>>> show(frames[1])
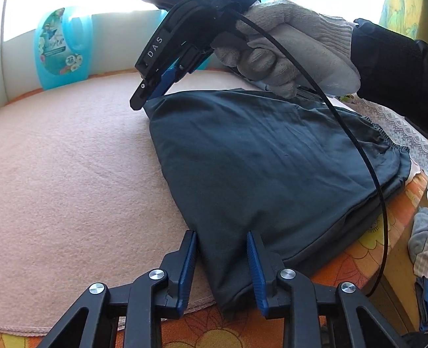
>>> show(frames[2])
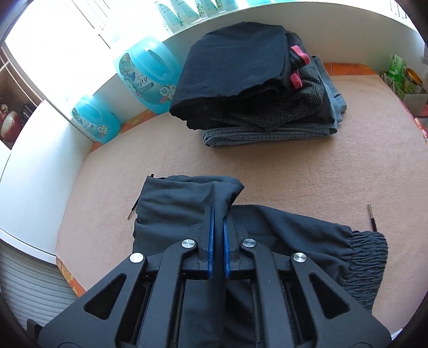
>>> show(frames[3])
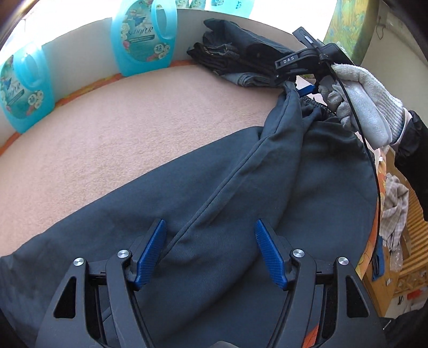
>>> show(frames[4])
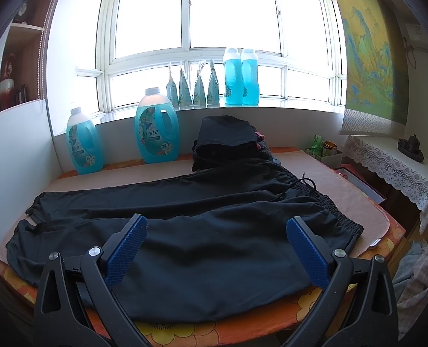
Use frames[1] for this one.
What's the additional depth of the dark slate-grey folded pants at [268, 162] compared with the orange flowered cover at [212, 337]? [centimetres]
By about 10.5 cm.
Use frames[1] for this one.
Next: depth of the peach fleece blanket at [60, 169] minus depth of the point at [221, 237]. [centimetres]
4.5 cm farther.
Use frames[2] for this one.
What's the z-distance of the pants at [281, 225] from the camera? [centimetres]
15.0 cm, roughly.
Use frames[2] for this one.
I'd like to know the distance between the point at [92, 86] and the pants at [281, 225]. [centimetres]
Estimated: 70.6 cm.
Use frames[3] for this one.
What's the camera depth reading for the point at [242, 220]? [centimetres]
Depth: 11.7 cm.
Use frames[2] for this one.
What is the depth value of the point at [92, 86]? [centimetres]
Depth: 43.5 cm.
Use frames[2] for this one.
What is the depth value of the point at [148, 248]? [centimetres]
That's 18.6 cm.
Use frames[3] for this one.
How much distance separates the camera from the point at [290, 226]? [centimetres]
13.6 cm.
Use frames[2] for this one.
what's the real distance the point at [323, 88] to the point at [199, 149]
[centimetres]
~23.2 cm
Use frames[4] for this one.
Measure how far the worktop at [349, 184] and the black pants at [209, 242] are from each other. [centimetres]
That's roughly 47.7 cm.
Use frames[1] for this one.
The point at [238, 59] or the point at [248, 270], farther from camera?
The point at [238, 59] is further.
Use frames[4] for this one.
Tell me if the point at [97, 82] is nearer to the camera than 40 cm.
Nope
